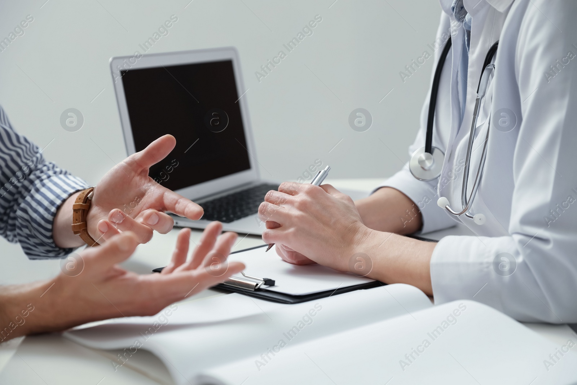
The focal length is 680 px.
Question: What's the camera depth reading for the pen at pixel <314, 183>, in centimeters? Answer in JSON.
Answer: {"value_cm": 86.7}

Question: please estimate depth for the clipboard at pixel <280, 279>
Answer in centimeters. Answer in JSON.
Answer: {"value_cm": 76.2}

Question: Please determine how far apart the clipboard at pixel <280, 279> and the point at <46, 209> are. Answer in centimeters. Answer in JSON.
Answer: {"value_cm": 40.7}

